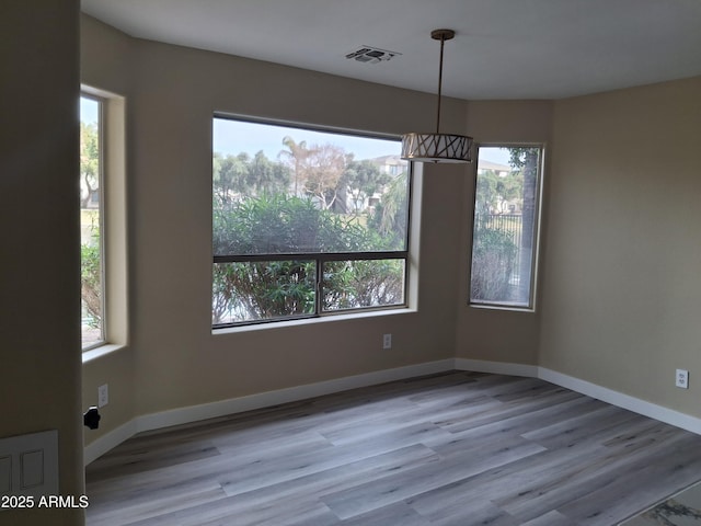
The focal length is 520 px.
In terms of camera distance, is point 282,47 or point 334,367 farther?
point 334,367

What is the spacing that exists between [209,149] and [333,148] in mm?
1051

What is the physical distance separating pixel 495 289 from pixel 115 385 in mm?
3262

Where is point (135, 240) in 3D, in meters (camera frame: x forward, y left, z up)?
(3.21, 1.34, 0.14)

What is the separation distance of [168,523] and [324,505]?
0.75m

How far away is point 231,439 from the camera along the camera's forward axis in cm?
329

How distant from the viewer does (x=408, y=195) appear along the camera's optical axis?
4551mm

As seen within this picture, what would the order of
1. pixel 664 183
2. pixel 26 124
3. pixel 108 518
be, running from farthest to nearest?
pixel 664 183
pixel 108 518
pixel 26 124

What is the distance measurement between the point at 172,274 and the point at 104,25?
1500 millimetres

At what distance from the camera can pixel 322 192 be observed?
13.4 feet

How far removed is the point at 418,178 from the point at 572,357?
2.03 meters

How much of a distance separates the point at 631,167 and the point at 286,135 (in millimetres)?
2635

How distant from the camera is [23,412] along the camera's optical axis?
0.87 m

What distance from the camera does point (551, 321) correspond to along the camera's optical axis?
4555 mm

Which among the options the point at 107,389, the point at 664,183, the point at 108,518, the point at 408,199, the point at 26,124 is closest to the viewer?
the point at 26,124

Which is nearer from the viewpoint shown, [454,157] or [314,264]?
[454,157]

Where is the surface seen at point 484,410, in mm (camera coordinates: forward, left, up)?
(3906, -1016, -1116)

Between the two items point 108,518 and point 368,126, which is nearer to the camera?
point 108,518

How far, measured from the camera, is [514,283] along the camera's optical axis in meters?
4.73

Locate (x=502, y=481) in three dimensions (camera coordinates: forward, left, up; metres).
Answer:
(2.89, -0.85, -1.23)

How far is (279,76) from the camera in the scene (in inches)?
145

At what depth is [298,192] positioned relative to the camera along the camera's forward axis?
3.97m

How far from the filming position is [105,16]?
2.79 m
